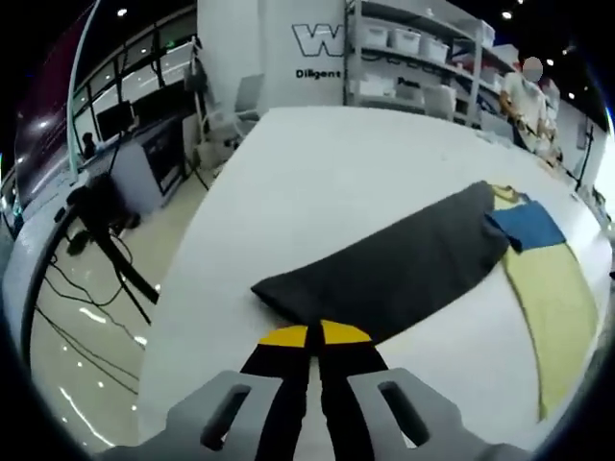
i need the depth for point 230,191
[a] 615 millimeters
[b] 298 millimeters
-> [b]
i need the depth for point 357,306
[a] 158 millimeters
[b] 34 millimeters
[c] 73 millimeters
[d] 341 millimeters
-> [a]
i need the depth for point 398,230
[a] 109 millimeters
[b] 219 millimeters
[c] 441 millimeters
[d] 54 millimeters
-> [b]
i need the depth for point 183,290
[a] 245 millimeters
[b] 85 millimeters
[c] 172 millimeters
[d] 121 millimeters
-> [c]
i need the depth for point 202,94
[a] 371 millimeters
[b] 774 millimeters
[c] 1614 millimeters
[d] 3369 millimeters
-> [c]
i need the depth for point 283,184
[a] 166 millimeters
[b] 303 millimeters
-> [b]
